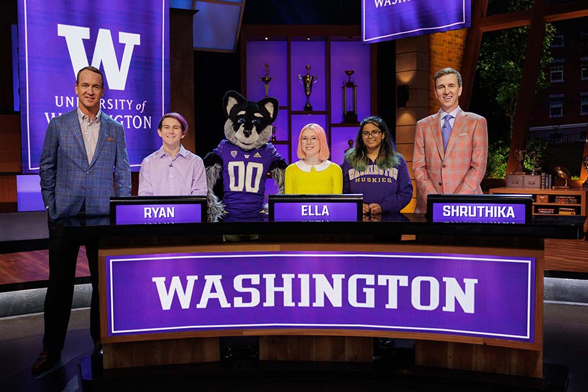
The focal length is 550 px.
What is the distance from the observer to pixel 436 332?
8.35ft

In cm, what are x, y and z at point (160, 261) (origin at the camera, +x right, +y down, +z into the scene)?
(-63, 31, 259)

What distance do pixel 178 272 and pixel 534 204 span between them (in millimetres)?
5749

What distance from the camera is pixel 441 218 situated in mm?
2469

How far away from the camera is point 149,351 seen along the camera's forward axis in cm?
271

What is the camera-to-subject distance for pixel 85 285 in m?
4.15

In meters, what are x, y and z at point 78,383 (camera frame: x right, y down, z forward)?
(-1.03, 0.89, 2.61)

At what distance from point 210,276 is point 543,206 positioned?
5527 mm

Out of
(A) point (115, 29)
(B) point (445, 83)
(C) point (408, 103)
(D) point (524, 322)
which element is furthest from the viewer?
(C) point (408, 103)

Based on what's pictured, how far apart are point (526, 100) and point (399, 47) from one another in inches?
73.5

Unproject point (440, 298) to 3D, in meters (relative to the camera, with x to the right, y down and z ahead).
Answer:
(0.68, 0.48, 2.54)

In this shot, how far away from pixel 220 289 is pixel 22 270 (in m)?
2.71

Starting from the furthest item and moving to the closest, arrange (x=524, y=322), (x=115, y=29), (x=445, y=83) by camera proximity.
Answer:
(x=115, y=29), (x=445, y=83), (x=524, y=322)

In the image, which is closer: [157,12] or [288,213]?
[288,213]

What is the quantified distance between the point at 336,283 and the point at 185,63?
3.55m

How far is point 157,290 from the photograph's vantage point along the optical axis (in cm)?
260

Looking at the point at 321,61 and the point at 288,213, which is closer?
the point at 288,213

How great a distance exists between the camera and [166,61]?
5191mm

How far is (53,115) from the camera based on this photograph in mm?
4629

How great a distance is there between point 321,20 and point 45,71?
13.7 feet

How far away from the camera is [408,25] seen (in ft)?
17.8

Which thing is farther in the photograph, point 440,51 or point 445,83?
point 440,51

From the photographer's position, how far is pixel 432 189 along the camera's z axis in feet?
10.4
